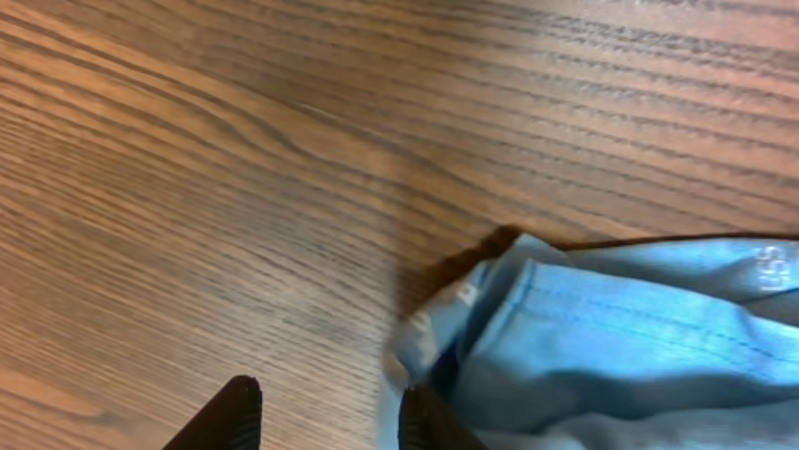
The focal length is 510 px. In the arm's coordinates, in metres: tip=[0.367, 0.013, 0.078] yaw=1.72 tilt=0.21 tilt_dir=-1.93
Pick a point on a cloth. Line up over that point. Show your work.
Cloth: pixel (622, 360)
Spot straight below the gripper: (376, 237)
Error right in the image ≈ 0.085 m
Error up in the image ≈ -0.034 m
Image right, in the arm's axes = (cos(yaw), sin(yaw)) = (cos(1.72), sin(1.72)) = (-0.149, 0.989)
Image up, in the arm's axes = (-sin(yaw), cos(yaw)) = (-0.989, -0.149)
Move = error right × image right + error up × image up = 0.085 × (-0.149, 0.989) + (-0.034) × (-0.989, -0.149) = (0.021, 0.089) m
New position = tip + move = (0.367, 0.013) + (0.021, 0.089) = (0.388, 0.102) m
Length of the move = √(0.021² + 0.089²) = 0.091 m
Lined up already (within 0.02 m)? 0.091 ≥ 0.02, so no
